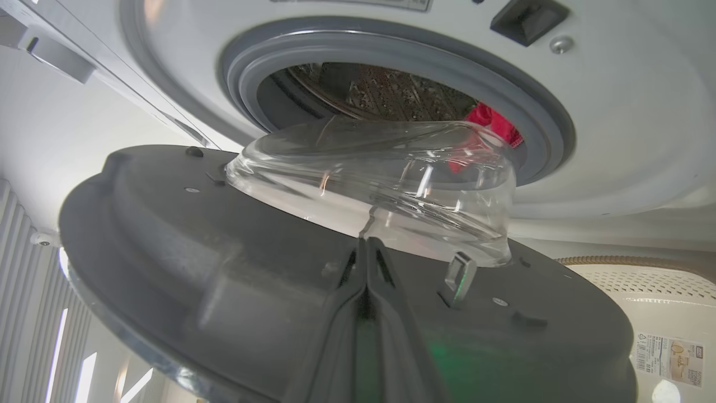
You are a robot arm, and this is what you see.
The range from the camera to the spot at <649, 137> is 141 mm.
The spot at <618, 79> lies at roughly 112 mm from the camera.
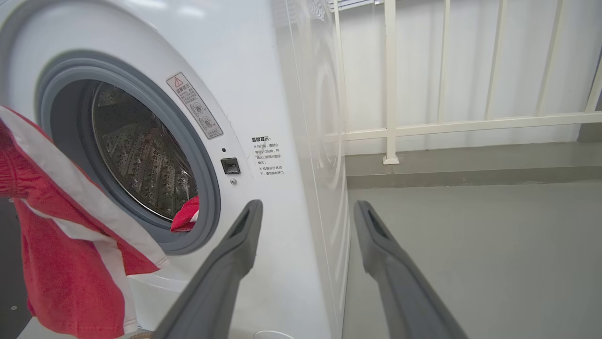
The range from the camera to the spot at <117, 74> is 269 mm.
The cream railing near <390, 80> lies at roughly 898 mm from the camera.
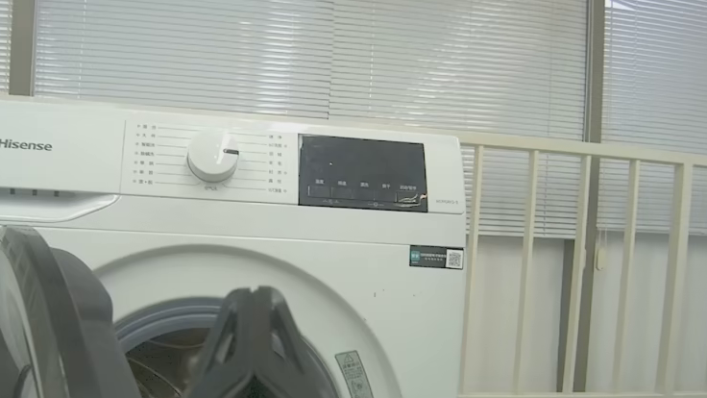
The range from the camera to the spot at <411, 32> is 1413 mm.
The spot at <295, 232> lies at roughly 496 mm from the camera.
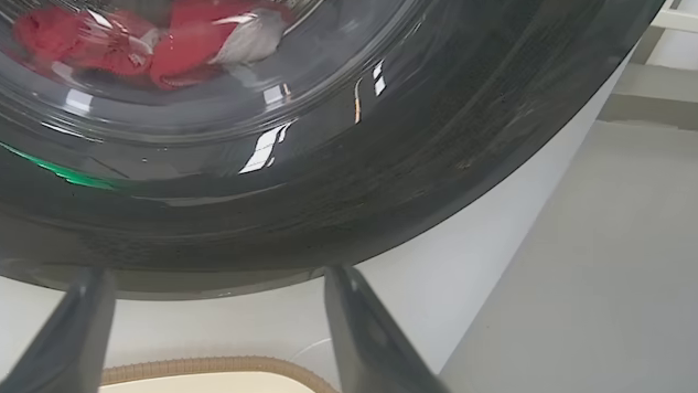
The range from the camera to the spot at <251, 224> is 298 mm.
The spot at <625, 271> lies at roughly 868 mm from the camera.
